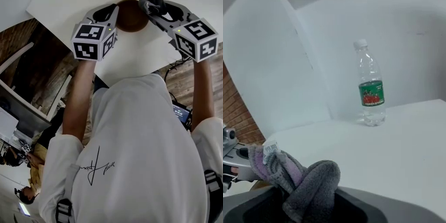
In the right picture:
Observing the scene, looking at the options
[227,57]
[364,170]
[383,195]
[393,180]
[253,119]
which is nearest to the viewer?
[383,195]

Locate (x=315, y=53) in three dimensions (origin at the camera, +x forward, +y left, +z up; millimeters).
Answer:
(508, 81, 300)

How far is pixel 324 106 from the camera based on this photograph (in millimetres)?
421

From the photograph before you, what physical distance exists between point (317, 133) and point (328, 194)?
0.956 feet

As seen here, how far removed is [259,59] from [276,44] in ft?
0.334

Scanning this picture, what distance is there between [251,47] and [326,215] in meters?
0.567

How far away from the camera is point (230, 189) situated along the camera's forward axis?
0.152 meters

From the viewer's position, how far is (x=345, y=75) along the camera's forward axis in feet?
1.812

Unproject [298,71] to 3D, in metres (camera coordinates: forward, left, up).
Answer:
(0.369, 0.126, 0.156)

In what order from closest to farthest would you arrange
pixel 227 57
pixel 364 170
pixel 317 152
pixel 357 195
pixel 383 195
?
pixel 357 195
pixel 383 195
pixel 364 170
pixel 317 152
pixel 227 57

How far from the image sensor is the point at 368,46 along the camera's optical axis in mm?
498

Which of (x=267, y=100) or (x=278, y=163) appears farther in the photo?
(x=267, y=100)

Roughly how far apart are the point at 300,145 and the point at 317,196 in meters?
0.261

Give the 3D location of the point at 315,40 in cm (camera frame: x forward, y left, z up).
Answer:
(48.9, 7.8, 36.0)

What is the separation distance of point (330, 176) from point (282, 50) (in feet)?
1.413

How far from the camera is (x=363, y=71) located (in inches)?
10.75

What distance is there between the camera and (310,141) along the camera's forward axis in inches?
12.62

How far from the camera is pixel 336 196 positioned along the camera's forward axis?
0.075 meters

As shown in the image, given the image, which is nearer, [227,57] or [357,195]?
[357,195]

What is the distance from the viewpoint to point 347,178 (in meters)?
0.169

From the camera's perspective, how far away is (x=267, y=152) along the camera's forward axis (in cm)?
8.0

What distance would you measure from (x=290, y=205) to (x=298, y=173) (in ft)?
0.097
